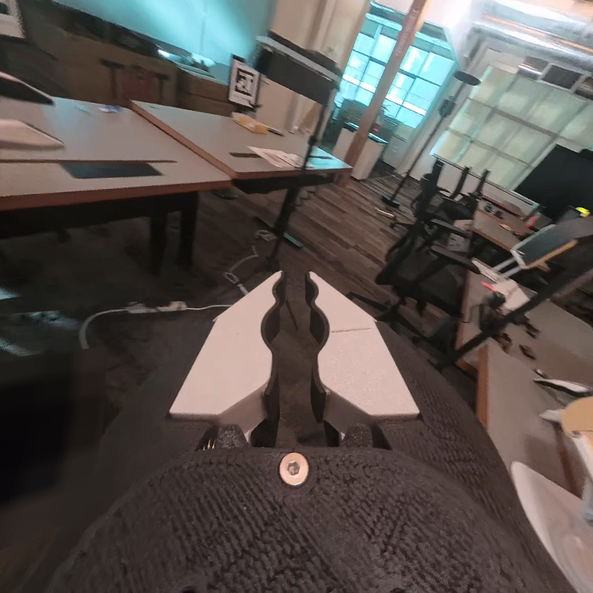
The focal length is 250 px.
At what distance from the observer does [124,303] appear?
4.355ft

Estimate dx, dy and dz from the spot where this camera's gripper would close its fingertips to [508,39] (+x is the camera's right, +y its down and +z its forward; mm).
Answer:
(3682, -4434, 4160)

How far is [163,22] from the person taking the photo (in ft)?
7.673

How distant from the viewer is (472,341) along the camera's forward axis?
0.782 meters

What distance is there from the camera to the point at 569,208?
2.914 meters

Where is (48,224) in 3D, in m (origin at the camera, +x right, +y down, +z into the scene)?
(-0.649, -0.189, 0.652)

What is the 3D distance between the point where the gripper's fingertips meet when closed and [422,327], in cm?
227.5

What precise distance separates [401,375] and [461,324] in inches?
45.26

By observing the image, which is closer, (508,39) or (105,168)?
(105,168)

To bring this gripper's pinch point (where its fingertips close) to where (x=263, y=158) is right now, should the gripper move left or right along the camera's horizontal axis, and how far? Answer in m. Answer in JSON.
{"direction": "left", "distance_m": 0.168}

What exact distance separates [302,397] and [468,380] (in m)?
1.368

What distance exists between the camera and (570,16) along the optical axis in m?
3.407

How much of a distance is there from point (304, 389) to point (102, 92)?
3240 mm

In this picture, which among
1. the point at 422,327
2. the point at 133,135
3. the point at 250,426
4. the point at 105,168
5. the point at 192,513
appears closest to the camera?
the point at 192,513

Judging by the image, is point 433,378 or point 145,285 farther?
point 145,285

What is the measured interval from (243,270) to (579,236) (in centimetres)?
188.6

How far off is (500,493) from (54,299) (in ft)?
5.523

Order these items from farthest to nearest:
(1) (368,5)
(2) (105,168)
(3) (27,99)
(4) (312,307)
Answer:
(1) (368,5) > (2) (105,168) > (3) (27,99) > (4) (312,307)

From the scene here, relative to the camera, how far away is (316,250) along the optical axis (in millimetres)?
2467

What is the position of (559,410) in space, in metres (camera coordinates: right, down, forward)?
(0.599, 0.259, 0.567)

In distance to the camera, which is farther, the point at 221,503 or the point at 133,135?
the point at 133,135

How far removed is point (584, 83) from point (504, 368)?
7.888 metres

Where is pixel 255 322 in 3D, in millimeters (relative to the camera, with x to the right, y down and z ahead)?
(-16, 10, 95)

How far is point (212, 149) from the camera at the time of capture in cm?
112.2

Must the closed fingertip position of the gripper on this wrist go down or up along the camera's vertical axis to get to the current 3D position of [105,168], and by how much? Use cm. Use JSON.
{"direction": "up", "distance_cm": 37.9}

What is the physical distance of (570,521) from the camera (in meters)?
0.413

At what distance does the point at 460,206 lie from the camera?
405.8 cm
